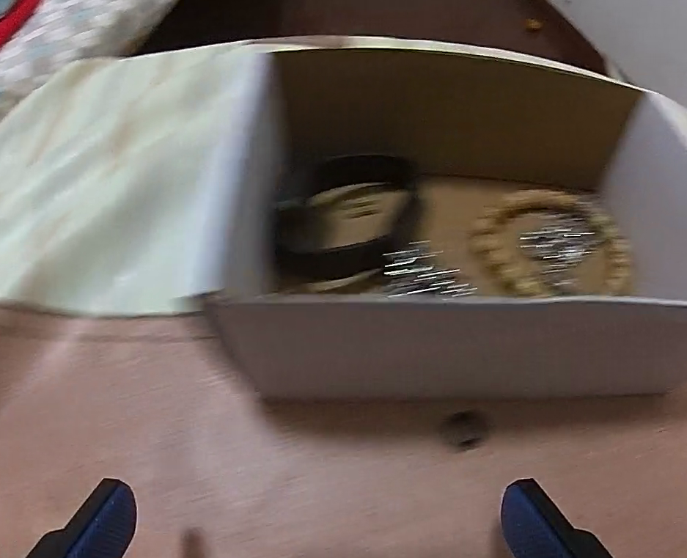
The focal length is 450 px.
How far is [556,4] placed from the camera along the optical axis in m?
1.33

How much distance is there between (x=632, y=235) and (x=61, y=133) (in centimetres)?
34.5

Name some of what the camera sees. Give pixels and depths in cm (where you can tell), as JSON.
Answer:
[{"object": "dark ring", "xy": [463, 427]}, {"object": "box", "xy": [496, 352], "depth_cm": 11.8}]

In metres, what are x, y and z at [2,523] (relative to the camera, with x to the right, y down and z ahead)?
(-0.136, 0.091, 0.120)

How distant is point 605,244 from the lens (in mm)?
193

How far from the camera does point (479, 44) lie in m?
1.24

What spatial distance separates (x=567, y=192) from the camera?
0.701ft

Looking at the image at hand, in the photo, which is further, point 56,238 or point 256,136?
point 56,238

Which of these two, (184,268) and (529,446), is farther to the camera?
(184,268)

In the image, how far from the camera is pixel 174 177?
0.688 feet

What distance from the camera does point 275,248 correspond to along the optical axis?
16.8 centimetres

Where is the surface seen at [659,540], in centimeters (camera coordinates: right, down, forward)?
(12.5, 9.3, 11.9)

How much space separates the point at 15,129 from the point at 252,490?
0.32 meters

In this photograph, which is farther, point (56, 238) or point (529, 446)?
point (56, 238)

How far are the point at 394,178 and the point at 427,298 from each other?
0.12 metres

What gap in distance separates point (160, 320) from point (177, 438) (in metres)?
0.05

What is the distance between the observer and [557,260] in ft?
0.61

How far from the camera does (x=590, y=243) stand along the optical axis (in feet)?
0.64
